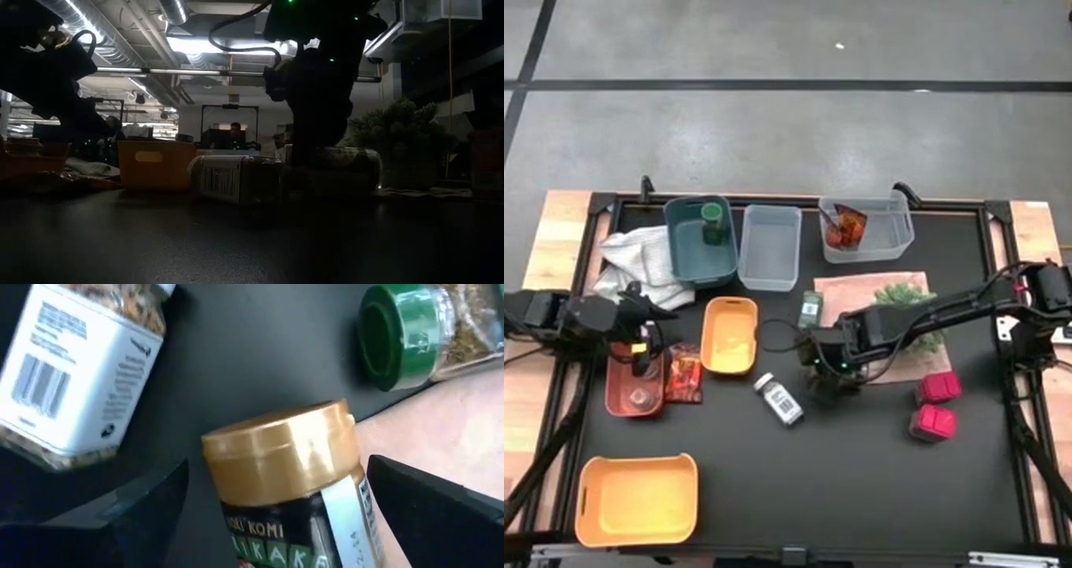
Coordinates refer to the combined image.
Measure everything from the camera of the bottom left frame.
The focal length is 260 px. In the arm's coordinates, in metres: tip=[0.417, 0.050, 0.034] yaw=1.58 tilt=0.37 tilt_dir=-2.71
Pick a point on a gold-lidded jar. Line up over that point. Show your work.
Gold-lidded jar: at (298, 490)
Going straight down, the gripper lands at: (277, 469)
Error right in the image ~ 0.008 m
Error up in the image ~ 0.000 m
Image right, in the arm's axes = (cos(yaw), sin(yaw)) = (cos(1.58), sin(1.58)) = (-0.009, 1.000)
Image up, in the arm's axes = (-sin(yaw), cos(yaw)) = (-1.000, -0.009)
Move = error right * image right + error up * image up = 0.008 * (-0.009, 1.000) + 0.000 * (-1.000, -0.009) = (0.000, 0.008) m
Target = tip + move = (0.417, 0.050) + (0.000, 0.008) = (0.417, 0.058) m
Distance to move = sqrt(0.000**2 + 0.008**2) = 0.008 m
Already lined up (within 0.02 m)? 0.008 < 0.02, so yes
